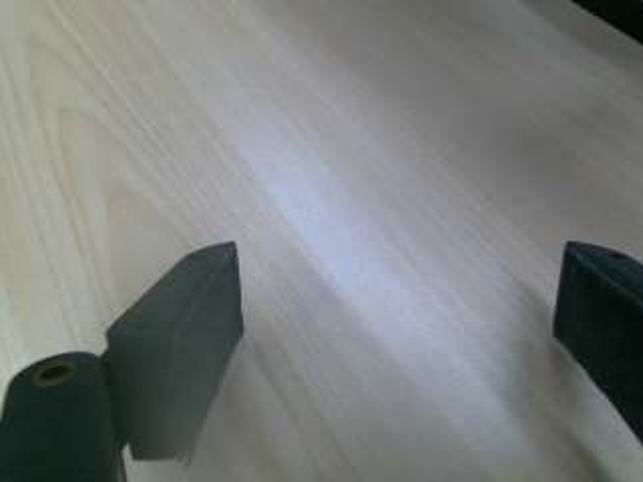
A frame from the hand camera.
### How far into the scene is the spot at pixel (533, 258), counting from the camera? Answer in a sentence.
The depth is 11.1 cm.

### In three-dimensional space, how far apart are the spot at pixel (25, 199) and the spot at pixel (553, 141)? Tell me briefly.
Approximately 16.1 cm.

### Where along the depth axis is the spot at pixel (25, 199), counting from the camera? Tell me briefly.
About 13.9 cm.

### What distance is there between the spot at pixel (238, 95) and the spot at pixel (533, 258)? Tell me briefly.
Around 10.7 cm, point to point.

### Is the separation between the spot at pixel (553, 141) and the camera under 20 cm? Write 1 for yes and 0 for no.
1

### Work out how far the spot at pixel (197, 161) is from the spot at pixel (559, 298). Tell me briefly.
approx 10.8 cm

